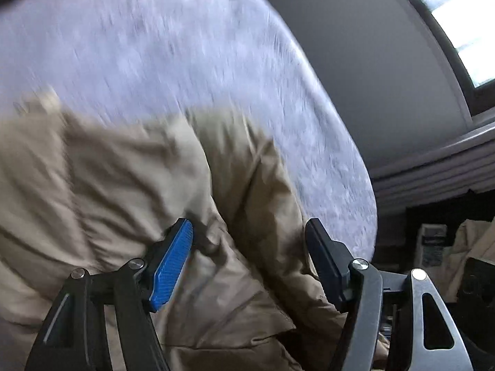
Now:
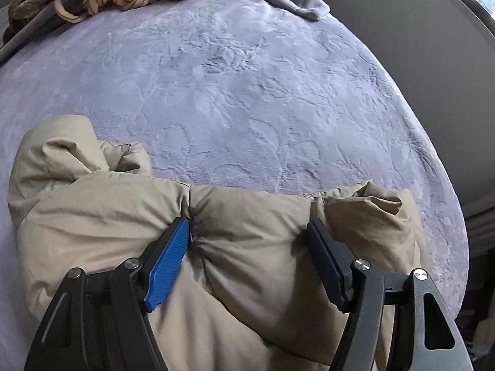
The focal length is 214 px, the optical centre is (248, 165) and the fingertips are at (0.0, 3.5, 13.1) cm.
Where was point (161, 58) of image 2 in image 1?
[94, 26]
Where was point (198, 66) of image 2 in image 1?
[124, 34]
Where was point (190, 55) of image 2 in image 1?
[118, 23]
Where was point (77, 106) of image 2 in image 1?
[26, 74]
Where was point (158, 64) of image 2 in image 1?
[91, 31]
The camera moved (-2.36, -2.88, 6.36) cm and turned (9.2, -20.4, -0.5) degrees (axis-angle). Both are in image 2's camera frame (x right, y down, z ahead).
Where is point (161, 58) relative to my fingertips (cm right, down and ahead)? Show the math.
In image 1: (94, 26)
Lens distortion: too large to triangulate
Estimated depth ≈ 24.5 cm
Right of the camera ≈ -11.6 cm
Down from the camera ≈ -14.4 cm
From the fingertips = (right, down, depth) - fingertips = (-11.6, -14.4, 24.5) - (0.0, 3.5, 13.1) = (-11.6, -17.9, 11.4) cm
Between the fingers? no
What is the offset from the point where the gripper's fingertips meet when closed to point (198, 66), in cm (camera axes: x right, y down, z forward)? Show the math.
In image 1: (124, 34)
Lens distortion: too large to triangulate
Estimated depth ≈ 25.1 cm
Right of the camera ≈ -6.4 cm
Down from the camera ≈ -12.9 cm
From the fingertips = (right, down, depth) - fingertips = (-6.4, -12.9, 25.1) - (0.0, 3.5, 13.1) = (-6.4, -16.4, 12.0) cm
Between the fingers? no
